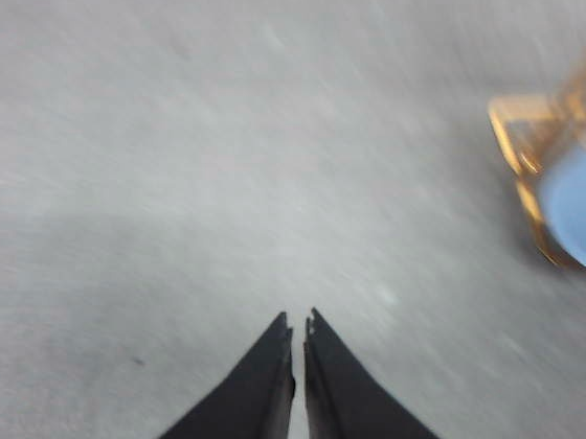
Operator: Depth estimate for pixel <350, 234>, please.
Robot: Measured from the camera, pixel <350, 234> is 0.323 meters away.
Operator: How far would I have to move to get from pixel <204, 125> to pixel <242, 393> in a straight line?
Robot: Straight-line distance, pixel <204, 125> to pixel <242, 393>: 0.303 meters.
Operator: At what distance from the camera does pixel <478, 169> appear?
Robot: Pixel <478, 169> sits 0.356 meters from the camera.
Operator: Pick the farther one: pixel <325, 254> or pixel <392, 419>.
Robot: Of pixel <325, 254> and pixel <392, 419>, the camera is farther from pixel <325, 254>.
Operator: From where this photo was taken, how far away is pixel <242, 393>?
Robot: The photo places pixel <242, 393> at a depth of 0.087 meters.
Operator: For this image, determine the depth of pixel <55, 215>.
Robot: The photo places pixel <55, 215> at a depth of 0.319 meters.
